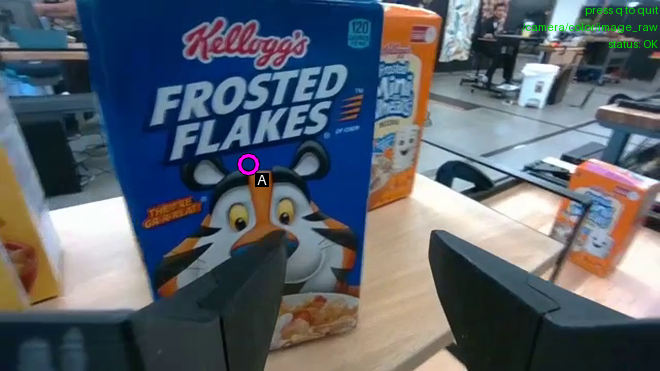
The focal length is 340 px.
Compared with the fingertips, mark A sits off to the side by 1.3 inches to the left.
